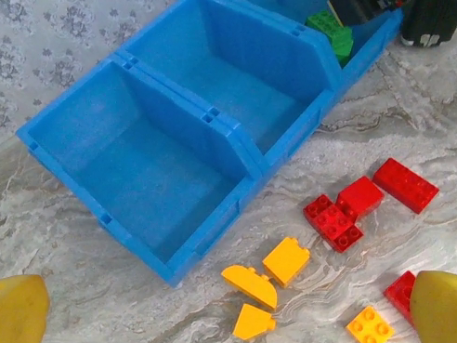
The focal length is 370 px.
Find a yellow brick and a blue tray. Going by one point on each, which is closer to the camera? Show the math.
Yellow brick: pixel (369, 327), depth ≈ 34.5 cm
Blue tray: pixel (178, 127), depth ≈ 45.6 cm
Depths: 34.5 < 45.6
Closer to the camera: yellow brick
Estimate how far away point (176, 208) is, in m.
0.457
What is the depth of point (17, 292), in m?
0.082
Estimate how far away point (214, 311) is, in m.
0.391
